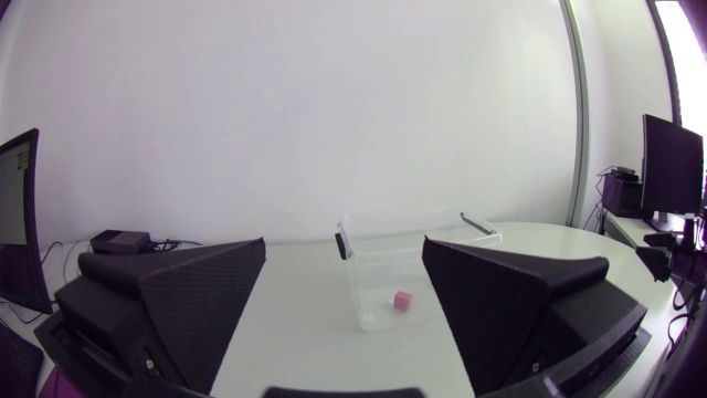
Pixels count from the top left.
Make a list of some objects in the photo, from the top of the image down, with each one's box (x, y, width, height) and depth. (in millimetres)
- clear plastic container: [338, 207, 165, 125]; 337 mm
- pink cube: [393, 291, 19, 21]; 444 mm

